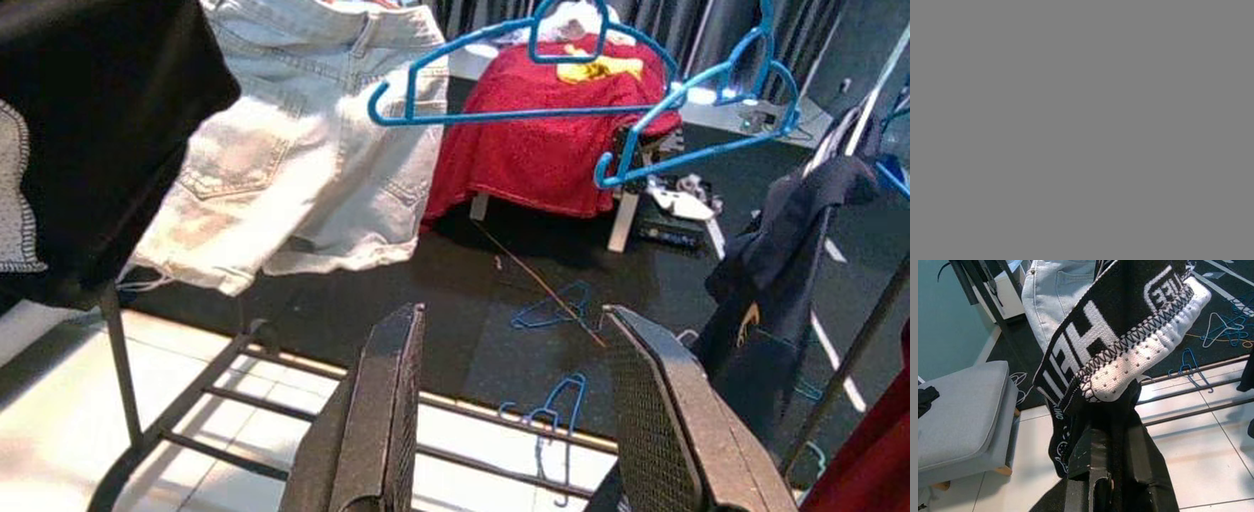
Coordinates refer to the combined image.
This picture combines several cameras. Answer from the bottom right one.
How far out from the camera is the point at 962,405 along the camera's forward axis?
78.2cm

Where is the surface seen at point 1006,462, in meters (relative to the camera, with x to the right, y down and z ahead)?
(-0.354, 0.339, 0.933)

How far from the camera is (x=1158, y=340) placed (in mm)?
68

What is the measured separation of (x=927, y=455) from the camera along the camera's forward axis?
64.9 cm

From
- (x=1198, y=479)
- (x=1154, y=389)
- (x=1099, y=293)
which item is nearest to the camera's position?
(x=1099, y=293)

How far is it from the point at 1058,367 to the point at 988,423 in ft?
2.394

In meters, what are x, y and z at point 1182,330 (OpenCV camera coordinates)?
(0.032, -0.019, 0.071)

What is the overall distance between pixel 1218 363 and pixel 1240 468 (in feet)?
1.620

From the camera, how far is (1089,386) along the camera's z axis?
0.242ft

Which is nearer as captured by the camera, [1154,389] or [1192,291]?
[1192,291]

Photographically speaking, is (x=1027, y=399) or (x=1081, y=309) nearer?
(x=1081, y=309)

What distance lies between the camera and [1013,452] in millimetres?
961

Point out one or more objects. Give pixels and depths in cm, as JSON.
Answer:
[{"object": "white-lettered waistband", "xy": [1128, 324], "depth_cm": 7.0}]

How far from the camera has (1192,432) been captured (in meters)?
0.784

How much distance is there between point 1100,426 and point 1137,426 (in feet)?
0.043

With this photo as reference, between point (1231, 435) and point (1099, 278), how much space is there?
86.3 centimetres

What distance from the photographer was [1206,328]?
1.154m

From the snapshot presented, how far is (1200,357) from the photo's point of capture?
1.024 m
